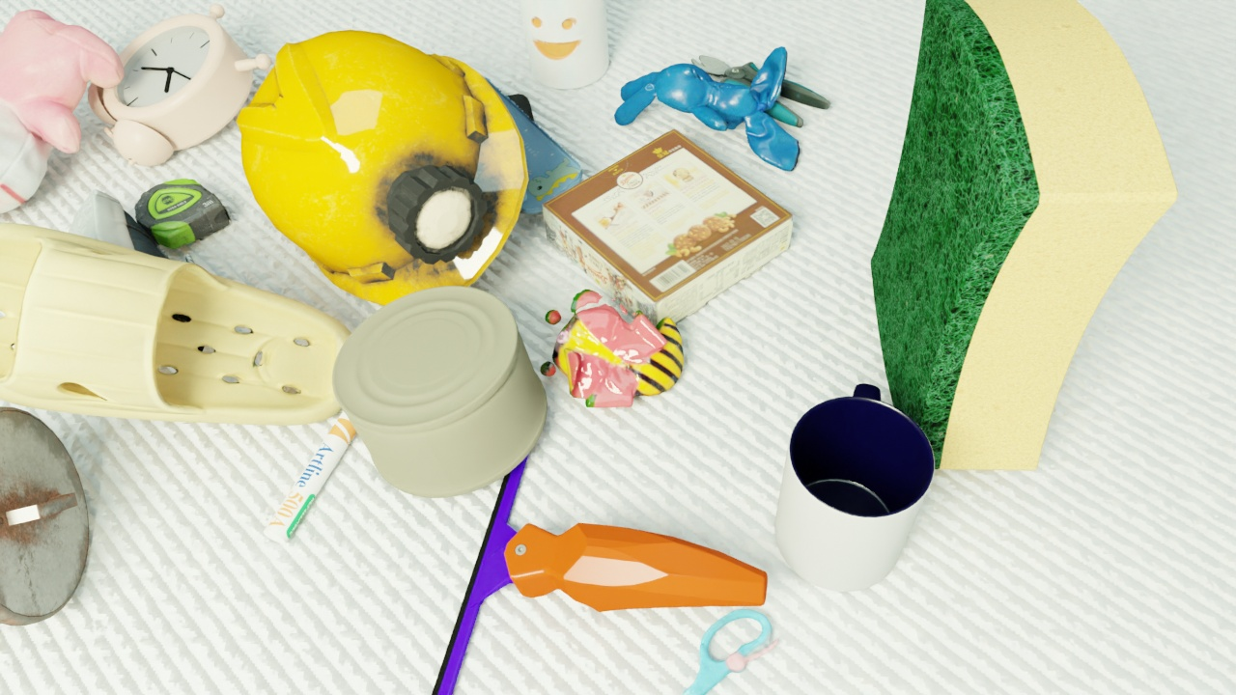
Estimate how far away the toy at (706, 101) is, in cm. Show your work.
Endpoints: (621, 89), (796, 163)
True size ≈ 17.0 cm
Size in pixels = sqrt((796 - 621)^2 + (163 - 89)^2) = 190 px
Focal length ≈ 890 px
Distance from the camera = focal length * true size / size in pixels = 890 * 17.0 / 190 = 79.6 cm
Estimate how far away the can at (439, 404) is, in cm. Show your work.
Endpoints: (395, 300), (489, 484)
True size ≈ 13.9 cm
Size in pixels = sqrt((489 - 395)^2 + (484 - 300)^2) = 207 px
Distance from the camera = focal length * true size / size in pixels = 890 * 13.9 / 207 = 59.8 cm
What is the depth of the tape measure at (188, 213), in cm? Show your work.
Endpoints: (146, 227), (212, 193)
True size ≈ 6.4 cm
Size in pixels = sqrt((212 - 146)^2 + (227 - 193)^2) = 74 px
Distance from the camera = focal length * true size / size in pixels = 890 * 6.4 / 74 = 77.0 cm
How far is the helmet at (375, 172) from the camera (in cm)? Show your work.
Endpoints: (242, 167), (527, 167)
True size ≈ 21.4 cm
Size in pixels = 527 - 242 = 285 px
Distance from the camera = focal length * true size / size in pixels = 890 * 21.4 / 285 = 66.8 cm
